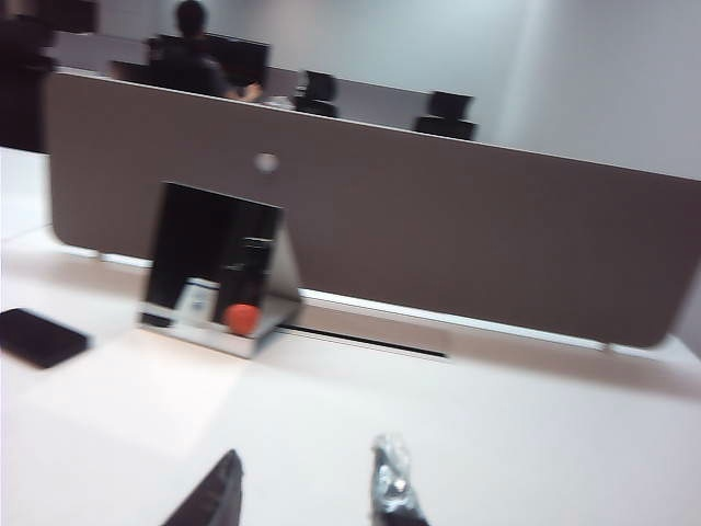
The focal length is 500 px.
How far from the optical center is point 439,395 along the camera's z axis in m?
0.740

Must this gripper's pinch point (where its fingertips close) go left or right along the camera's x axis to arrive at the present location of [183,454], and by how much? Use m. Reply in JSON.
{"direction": "left", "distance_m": 0.184}

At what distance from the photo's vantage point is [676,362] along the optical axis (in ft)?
3.165

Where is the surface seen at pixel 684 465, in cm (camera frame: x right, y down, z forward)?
(44.3, 27.6, 67.4)

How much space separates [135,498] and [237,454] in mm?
110

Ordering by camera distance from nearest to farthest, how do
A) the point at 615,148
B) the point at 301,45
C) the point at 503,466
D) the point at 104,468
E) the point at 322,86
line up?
the point at 104,468 → the point at 503,466 → the point at 615,148 → the point at 322,86 → the point at 301,45

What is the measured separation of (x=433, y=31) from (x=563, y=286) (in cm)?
383.7

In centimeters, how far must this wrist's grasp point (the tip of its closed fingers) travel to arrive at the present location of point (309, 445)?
54.0

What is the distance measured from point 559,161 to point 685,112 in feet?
4.010

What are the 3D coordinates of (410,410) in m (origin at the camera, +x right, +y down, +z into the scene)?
(0.074, 0.207, 0.694)

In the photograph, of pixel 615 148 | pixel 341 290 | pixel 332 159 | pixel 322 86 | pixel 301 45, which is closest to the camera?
pixel 332 159

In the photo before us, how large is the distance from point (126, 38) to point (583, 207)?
180.06 inches

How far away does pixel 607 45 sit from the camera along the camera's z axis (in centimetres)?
258.8

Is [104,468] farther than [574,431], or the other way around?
[574,431]

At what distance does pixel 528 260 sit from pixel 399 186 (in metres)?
0.270

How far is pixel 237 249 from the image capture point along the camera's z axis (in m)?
0.746

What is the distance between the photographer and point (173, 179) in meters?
0.909

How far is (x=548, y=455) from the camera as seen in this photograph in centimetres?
65.3

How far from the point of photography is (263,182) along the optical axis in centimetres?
89.6

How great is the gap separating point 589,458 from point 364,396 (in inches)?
12.11

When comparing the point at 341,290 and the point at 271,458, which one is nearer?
the point at 271,458

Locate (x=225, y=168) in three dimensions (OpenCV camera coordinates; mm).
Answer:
(-236, -167, 893)

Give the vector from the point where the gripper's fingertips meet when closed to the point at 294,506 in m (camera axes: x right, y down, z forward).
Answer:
(-0.056, 0.215, 0.419)

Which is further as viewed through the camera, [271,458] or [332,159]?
[332,159]

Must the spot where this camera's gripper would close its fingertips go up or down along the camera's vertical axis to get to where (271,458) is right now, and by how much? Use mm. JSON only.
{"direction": "down", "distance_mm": 188}

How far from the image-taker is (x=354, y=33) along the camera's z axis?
4255 mm

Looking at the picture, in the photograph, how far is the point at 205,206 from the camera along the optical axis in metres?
0.751
